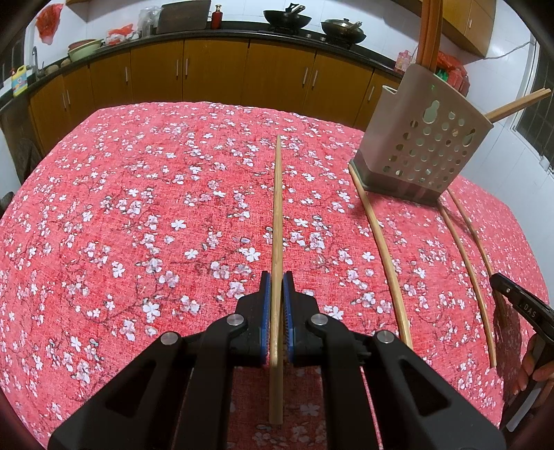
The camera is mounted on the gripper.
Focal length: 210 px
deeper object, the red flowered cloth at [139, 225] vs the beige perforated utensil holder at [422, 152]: The beige perforated utensil holder.
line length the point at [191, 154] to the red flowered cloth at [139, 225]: 10 cm.
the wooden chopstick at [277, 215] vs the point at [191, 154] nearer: The wooden chopstick at [277, 215].
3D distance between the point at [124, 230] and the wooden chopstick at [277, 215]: 12 cm.
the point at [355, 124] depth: 126 cm.
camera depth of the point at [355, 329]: 12 cm.
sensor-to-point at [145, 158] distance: 18 cm.
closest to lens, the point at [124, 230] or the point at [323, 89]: The point at [124, 230].
